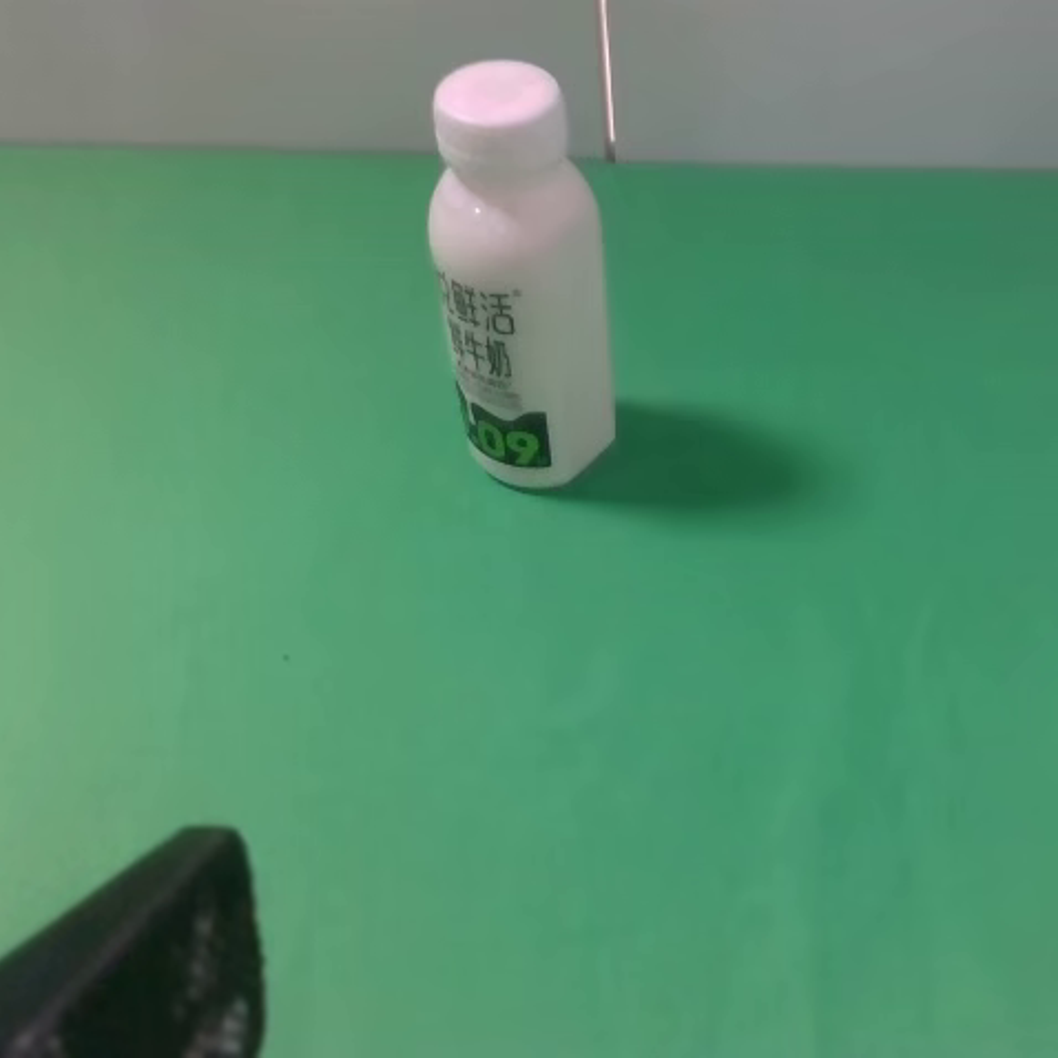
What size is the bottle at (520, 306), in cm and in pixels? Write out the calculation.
True size: about 15.5 cm
Edges: (501, 60), (534, 488)
Apparent size = sqrt((534 - 501)^2 + (488 - 60)^2) = 429 px
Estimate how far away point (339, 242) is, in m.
0.617
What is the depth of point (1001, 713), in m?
0.436
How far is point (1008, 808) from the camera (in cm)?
41.2
